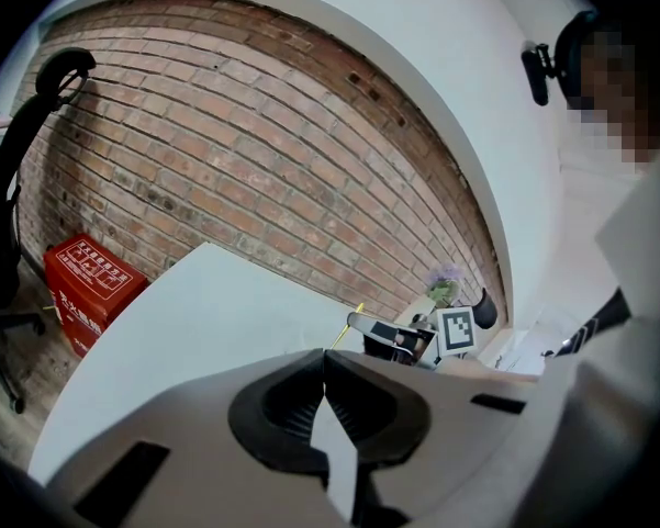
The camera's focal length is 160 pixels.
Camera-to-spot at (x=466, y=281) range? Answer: 842 mm, roughly.
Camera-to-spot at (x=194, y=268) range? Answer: 297 mm, roughly.
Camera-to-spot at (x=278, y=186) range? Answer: 415 mm, roughly.
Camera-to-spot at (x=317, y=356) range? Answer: 96 mm, roughly.
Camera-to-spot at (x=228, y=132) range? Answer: 323 mm, roughly.
